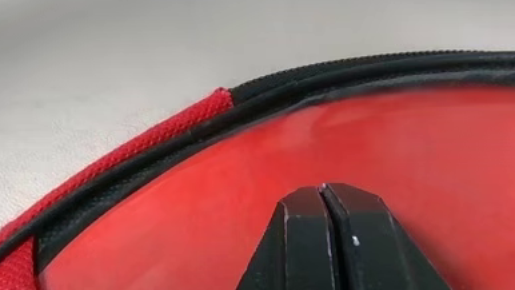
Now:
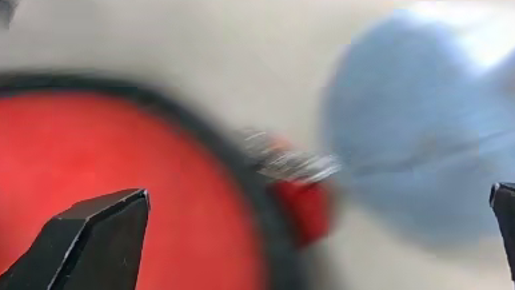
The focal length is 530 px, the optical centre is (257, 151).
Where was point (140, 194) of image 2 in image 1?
on the gripper
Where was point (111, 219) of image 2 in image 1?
on the gripper
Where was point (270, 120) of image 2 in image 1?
out of view
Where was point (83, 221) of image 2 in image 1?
on the gripper
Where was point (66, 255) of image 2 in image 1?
on the gripper
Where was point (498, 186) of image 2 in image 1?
on the gripper
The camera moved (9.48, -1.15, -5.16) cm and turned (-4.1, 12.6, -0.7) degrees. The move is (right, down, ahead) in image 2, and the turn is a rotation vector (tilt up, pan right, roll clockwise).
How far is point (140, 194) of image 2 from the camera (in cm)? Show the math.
Same point in image 1: it moves with the camera, so can't triangulate
Estimated depth ≈ 10.4 cm
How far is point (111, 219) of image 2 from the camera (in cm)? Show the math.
Same point in image 1: it moves with the camera, so can't triangulate
Estimated depth ≈ 8.4 cm
